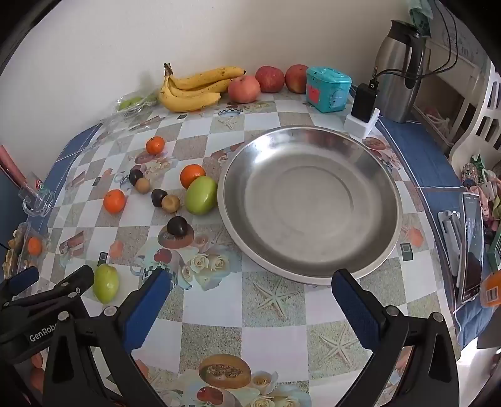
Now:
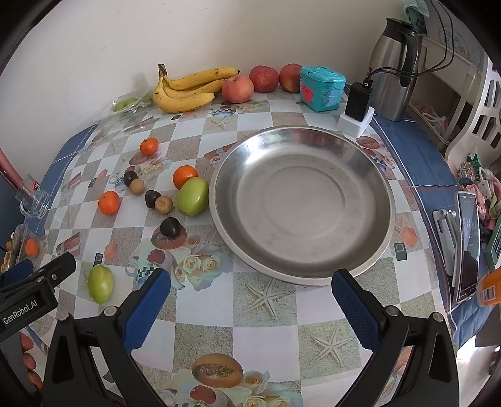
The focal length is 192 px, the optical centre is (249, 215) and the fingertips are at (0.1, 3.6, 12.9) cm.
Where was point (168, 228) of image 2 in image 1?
[175, 226]
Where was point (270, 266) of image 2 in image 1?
[279, 265]
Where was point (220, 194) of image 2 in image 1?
[228, 193]
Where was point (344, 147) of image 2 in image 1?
[351, 148]
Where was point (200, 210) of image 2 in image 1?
[208, 209]
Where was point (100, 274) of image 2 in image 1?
[106, 273]
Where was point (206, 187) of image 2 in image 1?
[214, 186]
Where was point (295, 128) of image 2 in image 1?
[302, 129]
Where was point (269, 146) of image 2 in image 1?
[278, 145]
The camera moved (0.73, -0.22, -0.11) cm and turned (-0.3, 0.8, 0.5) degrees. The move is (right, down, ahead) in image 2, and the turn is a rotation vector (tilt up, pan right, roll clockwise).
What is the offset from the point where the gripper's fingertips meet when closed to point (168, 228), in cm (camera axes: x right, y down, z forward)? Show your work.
Match in image 1: (175, 226)
Lens distortion: small
Corrected for the turn = (175, 226) rotated by (0.3, -0.8, -0.5) degrees = (172, 226)
Parallax in x = 172 - 168 = 4 px, too small to triangulate
Estimated depth ≈ 21.9 cm
Right of the camera ≈ -9.9 cm
Down from the camera ≈ 1.5 cm
From the fingertips = (right, down, depth) - fingertips = (-9.9, 1.5, 21.9) - (0.1, 3.6, 12.9) = (-10.0, -2.1, 9.0) cm
Between the fingers? no
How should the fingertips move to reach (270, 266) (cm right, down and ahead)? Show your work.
Match in image 1: (279, 265)
Lens distortion: small
Corrected for the turn = (279, 265) rotated by (0.3, -0.8, -0.5) degrees = (277, 264)
Parallax in x = 277 - 270 = 7 px, too small to triangulate
Estimated depth ≈ 17.6 cm
Right of the camera = (x - centre x) · depth / focal length = (270 - 249) · 17.6 / 192 = 1.9 cm
Down from the camera = (y - centre y) · depth / focal length = (266 - 215) · 17.6 / 192 = 4.7 cm
From the fingertips = (right, down, depth) - fingertips = (1.9, 4.7, 17.6) - (0.1, 3.6, 12.9) = (1.8, 1.1, 4.7) cm
Between the fingers? no
